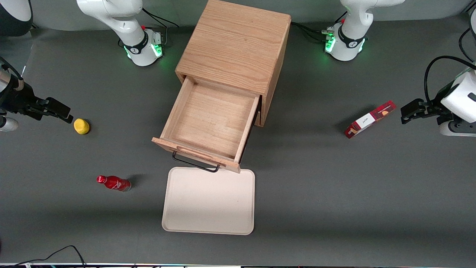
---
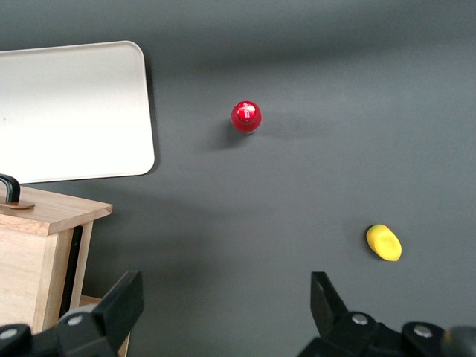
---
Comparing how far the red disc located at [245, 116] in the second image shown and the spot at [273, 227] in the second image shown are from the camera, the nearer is the red disc located at [245, 116] in the second image shown.
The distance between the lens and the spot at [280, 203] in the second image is 61.2 cm.
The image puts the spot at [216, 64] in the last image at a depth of 58.2 cm.
